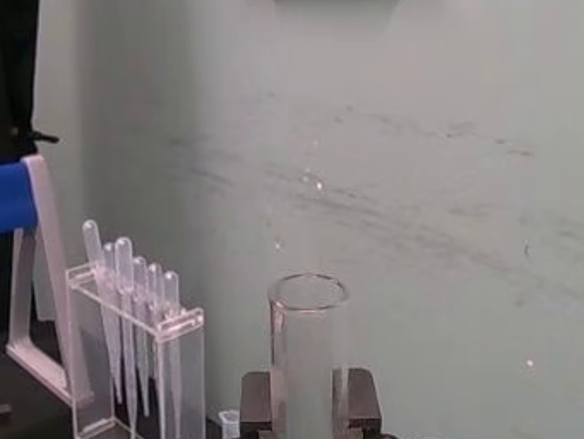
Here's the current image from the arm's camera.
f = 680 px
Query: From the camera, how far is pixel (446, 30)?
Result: 74.5 centimeters
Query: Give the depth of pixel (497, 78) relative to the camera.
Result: 71.5 centimeters
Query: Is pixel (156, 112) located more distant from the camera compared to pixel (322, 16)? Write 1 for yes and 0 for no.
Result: 1
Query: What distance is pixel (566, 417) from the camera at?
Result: 74.8 centimeters
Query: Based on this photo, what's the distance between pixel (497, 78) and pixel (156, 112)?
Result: 66.5 centimeters
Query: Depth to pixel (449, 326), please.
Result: 83.1 centimeters
